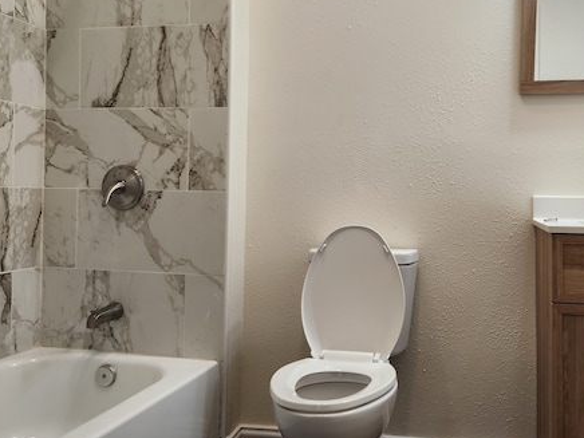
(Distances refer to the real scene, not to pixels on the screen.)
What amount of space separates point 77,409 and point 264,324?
717 mm

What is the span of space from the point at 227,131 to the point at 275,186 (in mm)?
302

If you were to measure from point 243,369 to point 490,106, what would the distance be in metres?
1.40

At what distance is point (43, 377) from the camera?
2084 millimetres

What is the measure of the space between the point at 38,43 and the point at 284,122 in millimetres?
979

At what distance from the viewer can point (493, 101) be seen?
1966mm

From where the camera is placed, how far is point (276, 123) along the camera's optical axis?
220 centimetres

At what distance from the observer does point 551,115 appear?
1915 millimetres

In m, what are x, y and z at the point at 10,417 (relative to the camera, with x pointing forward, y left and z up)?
(1.98, 0.94, -0.66)

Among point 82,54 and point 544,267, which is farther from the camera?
point 82,54

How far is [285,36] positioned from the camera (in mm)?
2182

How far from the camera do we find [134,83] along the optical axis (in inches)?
84.3

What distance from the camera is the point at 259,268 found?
88.0 inches

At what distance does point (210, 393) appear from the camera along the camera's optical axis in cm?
203

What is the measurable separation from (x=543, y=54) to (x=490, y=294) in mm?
895

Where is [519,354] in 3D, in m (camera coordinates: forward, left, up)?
(1.97, -0.83, -0.49)

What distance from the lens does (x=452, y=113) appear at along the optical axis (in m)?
2.01

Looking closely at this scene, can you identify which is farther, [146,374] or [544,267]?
[146,374]

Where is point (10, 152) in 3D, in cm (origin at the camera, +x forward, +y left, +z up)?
(208, 100, 24)

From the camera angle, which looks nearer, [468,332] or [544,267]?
[544,267]

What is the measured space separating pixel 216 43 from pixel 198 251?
0.77 m
